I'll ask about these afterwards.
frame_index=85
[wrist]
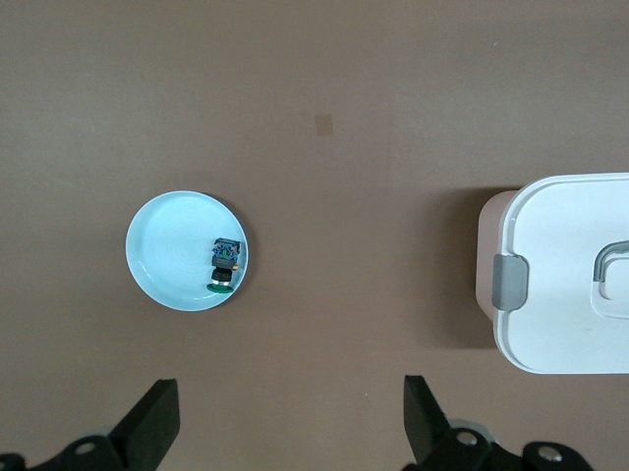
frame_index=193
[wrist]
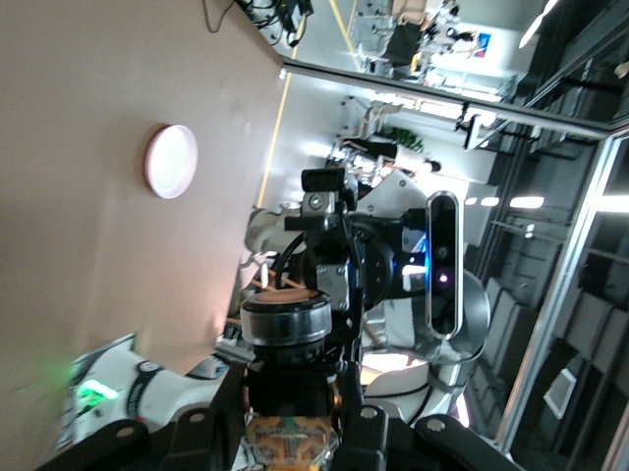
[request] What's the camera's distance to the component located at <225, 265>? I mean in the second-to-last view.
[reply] 55.5 cm from the camera.
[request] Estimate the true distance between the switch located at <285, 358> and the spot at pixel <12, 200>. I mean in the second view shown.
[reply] approx 66.2 cm
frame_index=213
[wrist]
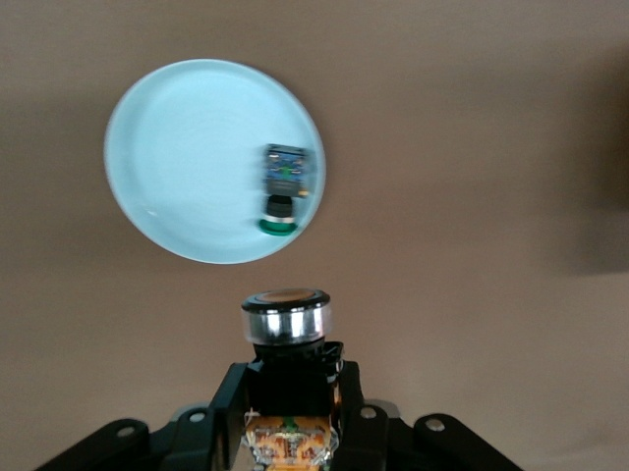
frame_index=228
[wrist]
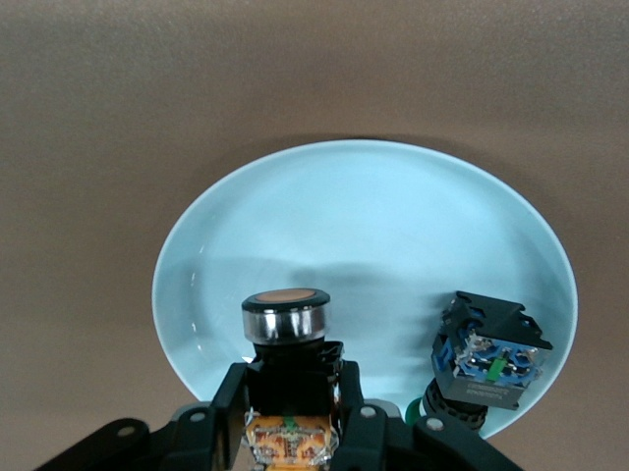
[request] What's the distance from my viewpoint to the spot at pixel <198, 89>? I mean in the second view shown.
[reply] I'd estimate 97.1 cm.
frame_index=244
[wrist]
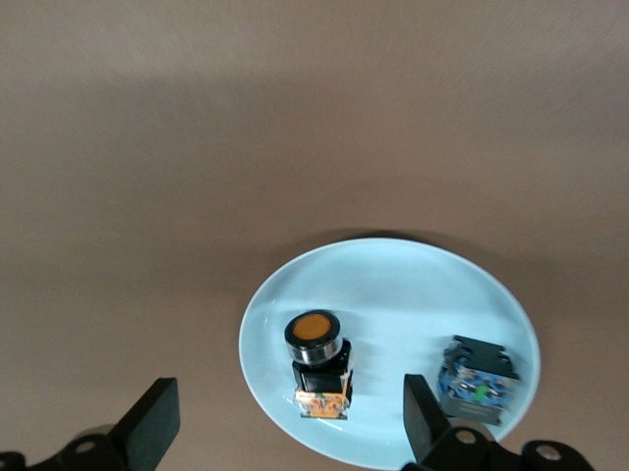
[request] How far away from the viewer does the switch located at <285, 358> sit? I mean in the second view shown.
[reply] 13.8 cm, roughly.
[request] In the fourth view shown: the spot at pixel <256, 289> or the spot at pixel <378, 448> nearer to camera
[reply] The spot at pixel <378, 448> is nearer.
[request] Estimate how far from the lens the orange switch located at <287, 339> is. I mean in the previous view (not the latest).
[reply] About 13.9 cm.
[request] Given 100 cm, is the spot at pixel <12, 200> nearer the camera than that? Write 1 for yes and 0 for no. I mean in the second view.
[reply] 1
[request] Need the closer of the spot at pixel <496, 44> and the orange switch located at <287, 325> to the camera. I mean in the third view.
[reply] The orange switch located at <287, 325> sits closer.
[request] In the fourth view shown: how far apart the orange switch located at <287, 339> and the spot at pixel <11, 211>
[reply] Straight line: 14.5 cm.
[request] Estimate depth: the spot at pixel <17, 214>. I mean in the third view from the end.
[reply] It's roughly 34.9 cm from the lens.
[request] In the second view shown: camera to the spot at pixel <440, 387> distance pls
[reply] About 46.6 cm from the camera.
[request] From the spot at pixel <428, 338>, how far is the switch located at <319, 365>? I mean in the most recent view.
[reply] That's roughly 7.2 cm.
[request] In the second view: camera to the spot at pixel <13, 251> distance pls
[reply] About 61.8 cm from the camera.
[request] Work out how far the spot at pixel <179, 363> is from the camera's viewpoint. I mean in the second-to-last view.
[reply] Its depth is about 18.9 cm.
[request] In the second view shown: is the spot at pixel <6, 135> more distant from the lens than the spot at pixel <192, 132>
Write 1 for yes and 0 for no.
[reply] 0
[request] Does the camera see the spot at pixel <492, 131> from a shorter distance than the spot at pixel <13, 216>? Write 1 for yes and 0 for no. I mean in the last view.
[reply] 1
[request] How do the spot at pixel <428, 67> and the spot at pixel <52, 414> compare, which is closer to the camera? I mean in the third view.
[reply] The spot at pixel <428, 67>.
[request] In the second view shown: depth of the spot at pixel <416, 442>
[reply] Somewhere near 10.8 cm.
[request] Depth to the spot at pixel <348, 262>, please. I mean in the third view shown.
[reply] Approximately 40.9 cm.
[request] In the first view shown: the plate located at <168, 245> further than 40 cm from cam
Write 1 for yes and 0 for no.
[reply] 1
